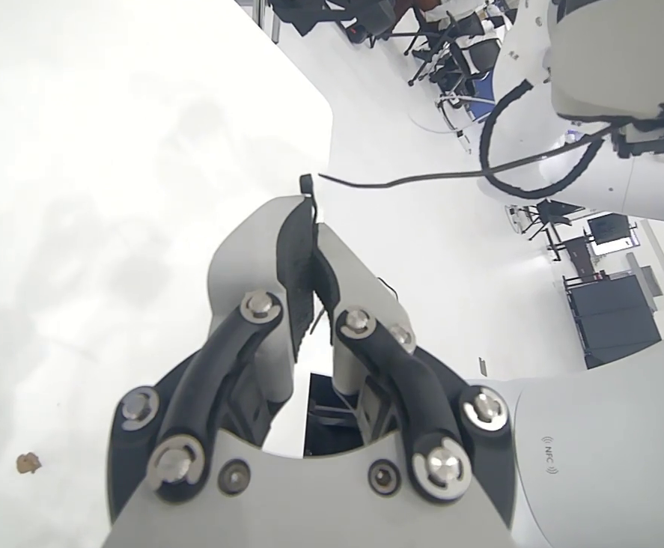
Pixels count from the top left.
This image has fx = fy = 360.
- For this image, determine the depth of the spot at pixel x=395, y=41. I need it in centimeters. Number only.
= 335.1
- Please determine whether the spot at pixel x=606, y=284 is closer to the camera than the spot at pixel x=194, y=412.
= Nope
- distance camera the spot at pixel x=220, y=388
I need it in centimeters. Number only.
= 7.5
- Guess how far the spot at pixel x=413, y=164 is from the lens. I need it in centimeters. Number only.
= 288.0
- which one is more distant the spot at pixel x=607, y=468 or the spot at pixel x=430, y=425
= spot at pixel x=607, y=468
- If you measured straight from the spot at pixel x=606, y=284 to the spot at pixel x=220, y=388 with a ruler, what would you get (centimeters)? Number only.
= 585.4
